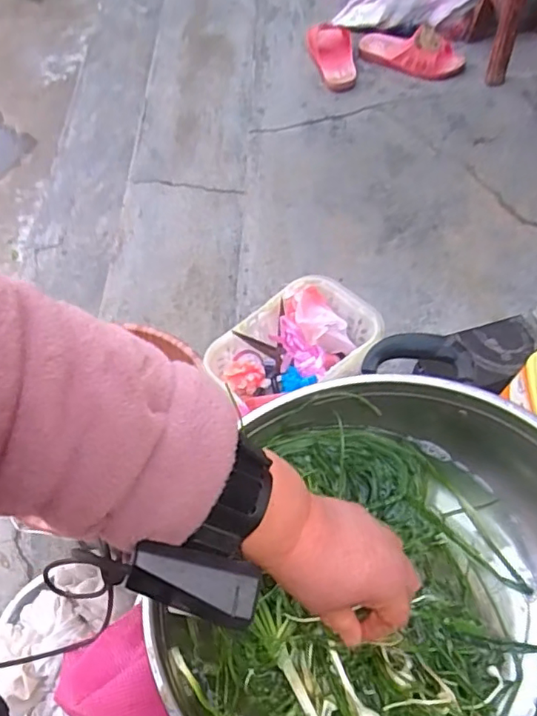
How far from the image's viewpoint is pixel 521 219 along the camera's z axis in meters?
1.101

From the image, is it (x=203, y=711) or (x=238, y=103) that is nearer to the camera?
(x=203, y=711)

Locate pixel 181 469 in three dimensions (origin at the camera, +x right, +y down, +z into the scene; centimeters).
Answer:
(-4.3, 5.5, 26.8)

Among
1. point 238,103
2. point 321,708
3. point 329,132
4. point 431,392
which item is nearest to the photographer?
point 321,708

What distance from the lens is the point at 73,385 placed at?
24.8 cm

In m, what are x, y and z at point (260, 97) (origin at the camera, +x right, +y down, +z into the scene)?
(-0.025, -0.548, 1.342)

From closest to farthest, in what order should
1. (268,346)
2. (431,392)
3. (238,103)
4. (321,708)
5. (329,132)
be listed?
(321,708) < (431,392) < (268,346) < (329,132) < (238,103)

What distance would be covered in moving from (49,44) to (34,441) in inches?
106.41

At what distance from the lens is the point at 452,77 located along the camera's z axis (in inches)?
53.31

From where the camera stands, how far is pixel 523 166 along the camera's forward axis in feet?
3.907

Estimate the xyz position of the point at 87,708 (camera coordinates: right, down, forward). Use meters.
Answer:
(-0.153, 0.298, 0.432)

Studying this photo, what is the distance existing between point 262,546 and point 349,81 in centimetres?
124.9

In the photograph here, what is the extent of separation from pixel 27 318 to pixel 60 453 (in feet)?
0.204

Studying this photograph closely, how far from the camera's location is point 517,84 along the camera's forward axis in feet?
4.355

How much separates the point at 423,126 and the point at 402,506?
986mm

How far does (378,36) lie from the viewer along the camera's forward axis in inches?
56.02

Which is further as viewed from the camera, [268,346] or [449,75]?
[449,75]

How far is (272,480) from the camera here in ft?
1.018

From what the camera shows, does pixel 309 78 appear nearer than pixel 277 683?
No

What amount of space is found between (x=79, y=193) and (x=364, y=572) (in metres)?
1.659

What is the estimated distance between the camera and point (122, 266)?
4.244 ft

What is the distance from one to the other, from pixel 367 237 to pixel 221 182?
0.493 meters

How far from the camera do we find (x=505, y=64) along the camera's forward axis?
1.333 m
